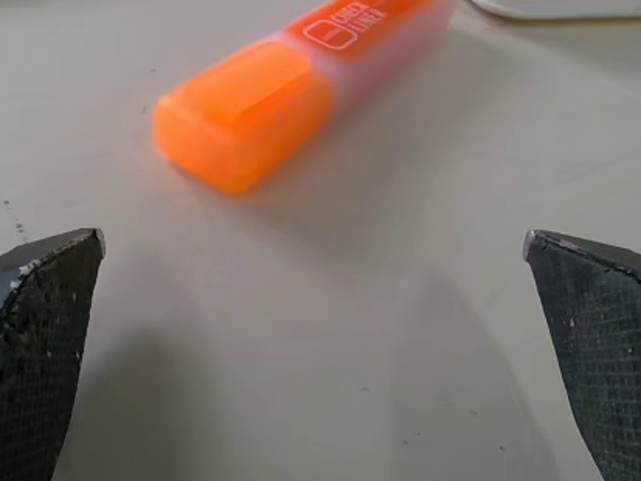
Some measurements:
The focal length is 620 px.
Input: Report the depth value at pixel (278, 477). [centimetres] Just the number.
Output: 9.5
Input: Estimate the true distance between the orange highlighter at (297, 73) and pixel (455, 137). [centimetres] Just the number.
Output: 4.6
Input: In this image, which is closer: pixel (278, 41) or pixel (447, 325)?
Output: pixel (447, 325)
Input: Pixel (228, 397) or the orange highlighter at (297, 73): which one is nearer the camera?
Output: pixel (228, 397)
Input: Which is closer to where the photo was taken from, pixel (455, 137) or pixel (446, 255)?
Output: pixel (446, 255)
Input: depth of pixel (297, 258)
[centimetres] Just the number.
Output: 12.3
